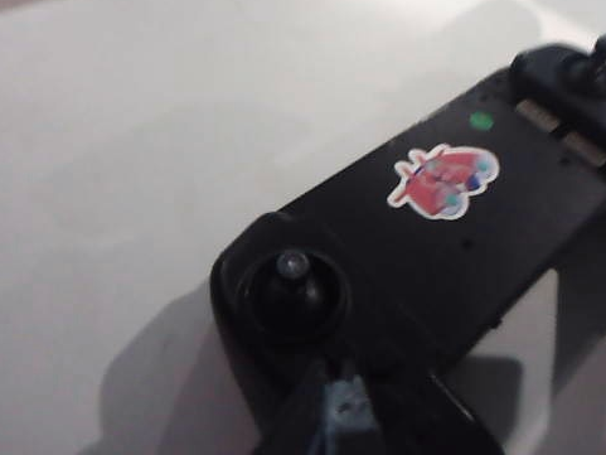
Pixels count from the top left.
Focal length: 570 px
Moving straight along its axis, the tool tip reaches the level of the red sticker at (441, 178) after 5 in.
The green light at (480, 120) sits 7 in from the gripper's fingertips.
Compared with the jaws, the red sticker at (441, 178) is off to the right.
